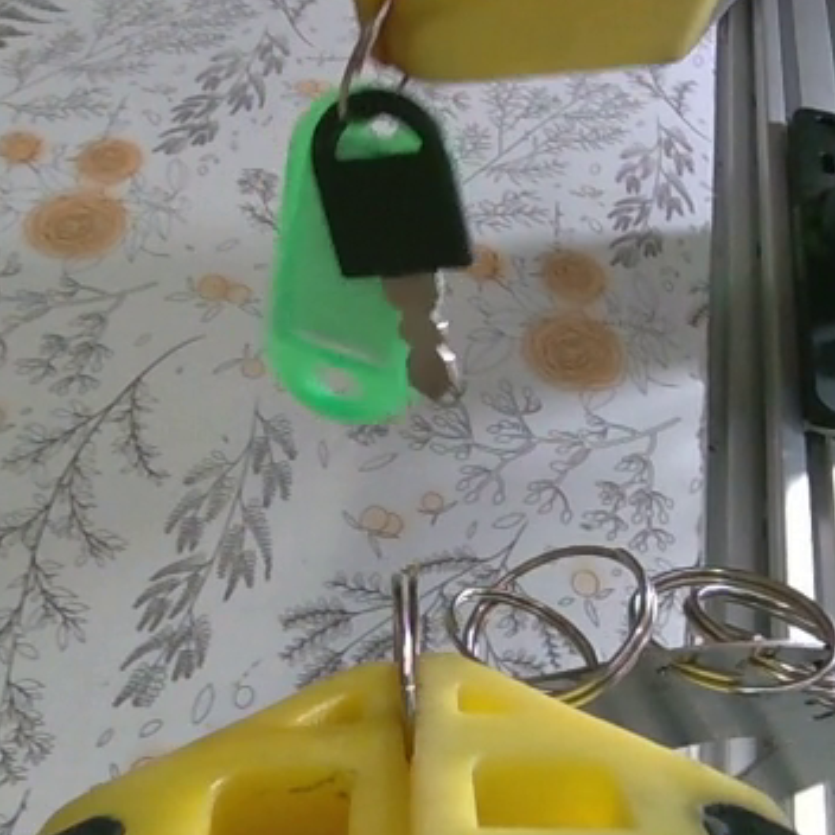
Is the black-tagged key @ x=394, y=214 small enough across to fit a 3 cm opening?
yes
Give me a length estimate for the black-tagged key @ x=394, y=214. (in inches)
It measures roughly 0.9 in.
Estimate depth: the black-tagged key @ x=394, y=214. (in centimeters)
The black-tagged key @ x=394, y=214 sits about 10.7 cm away.
